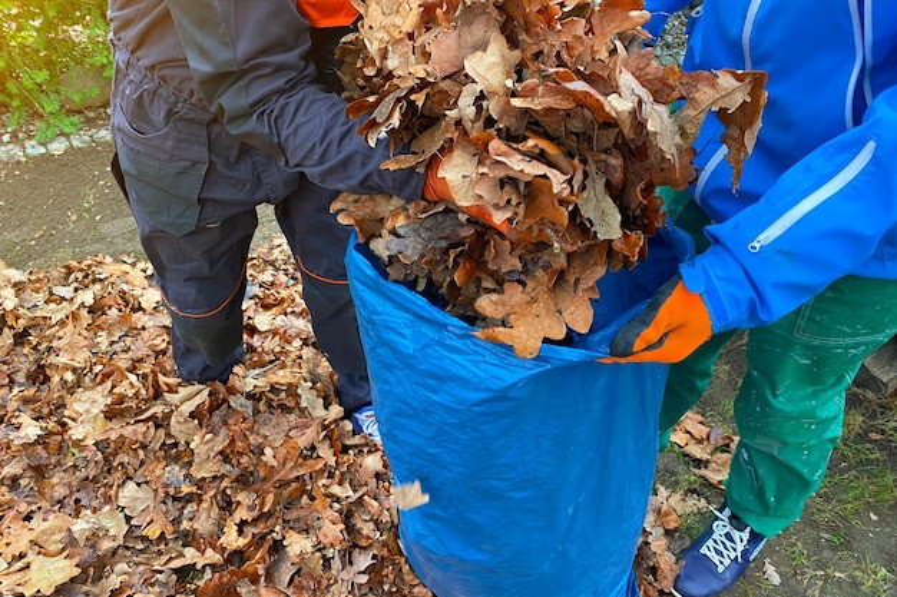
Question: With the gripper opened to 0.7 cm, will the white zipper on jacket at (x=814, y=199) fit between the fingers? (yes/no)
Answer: No.

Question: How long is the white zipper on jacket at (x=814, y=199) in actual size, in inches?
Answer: 7.6 in.

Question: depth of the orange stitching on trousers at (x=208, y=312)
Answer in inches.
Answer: 77.8 in.

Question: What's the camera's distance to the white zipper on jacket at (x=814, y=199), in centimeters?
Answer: 127.3 cm.

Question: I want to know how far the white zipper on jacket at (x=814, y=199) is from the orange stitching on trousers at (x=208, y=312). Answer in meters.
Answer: 1.136 m.

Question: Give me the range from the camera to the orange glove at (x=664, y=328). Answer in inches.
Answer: 50.3 in.

